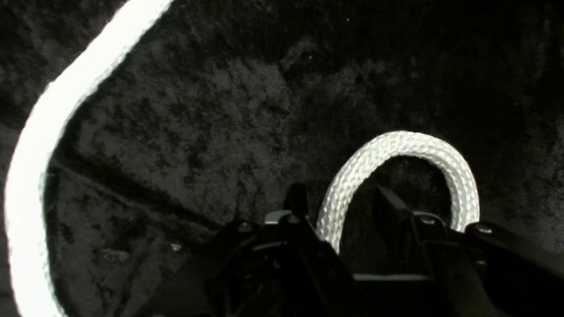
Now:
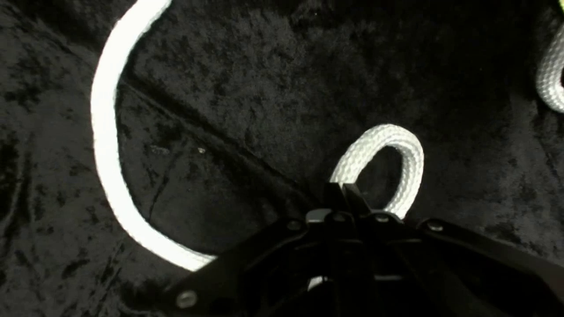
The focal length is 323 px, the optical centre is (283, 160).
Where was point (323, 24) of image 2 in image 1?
[321, 68]
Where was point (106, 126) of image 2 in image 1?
[33, 230]
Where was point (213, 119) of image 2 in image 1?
[190, 201]
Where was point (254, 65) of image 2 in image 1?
[238, 125]
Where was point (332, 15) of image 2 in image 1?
[329, 57]
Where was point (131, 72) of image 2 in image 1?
[71, 150]
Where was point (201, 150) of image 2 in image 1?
[175, 247]
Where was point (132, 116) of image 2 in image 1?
[75, 210]
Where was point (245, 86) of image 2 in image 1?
[229, 153]
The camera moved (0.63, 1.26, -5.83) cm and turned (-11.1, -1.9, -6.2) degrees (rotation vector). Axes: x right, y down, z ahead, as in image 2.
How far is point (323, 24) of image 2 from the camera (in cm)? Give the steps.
In image 1: (321, 68)
Lens distortion: small
Without the rotation = (321, 68) rotated by (11.1, 1.9, 6.2) degrees = (349, 1)
Shift in x = 349 - 323 = 26 px
Pixels from centre = 349 - 283 = 66 px
Depth = (focal length * move right - pixels from centre * move ahead) / shift = (323 * 0.63 - 66 * (-5.83)) / 26 = (203.49 - (-384.78)) / 26 = 588.27 / 26 = 22.6 cm
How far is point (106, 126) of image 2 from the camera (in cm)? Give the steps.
In image 1: (33, 230)
Lens distortion: small
Without the rotation = (33, 230) rotated by (11.1, 1.9, 6.2) degrees = (51, 140)
Shift in x = 51 - 106 = -55 px
Pixels from centre = 51 - 283 = -232 px
Depth = (focal length * move right - pixels from centre * move ahead) / shift = (323 * 0.63 - (-232) * (-5.83)) / (-55) = (203.49 - 1352.56) / (-55) = -1149.07 / (-55) = 20.9 cm
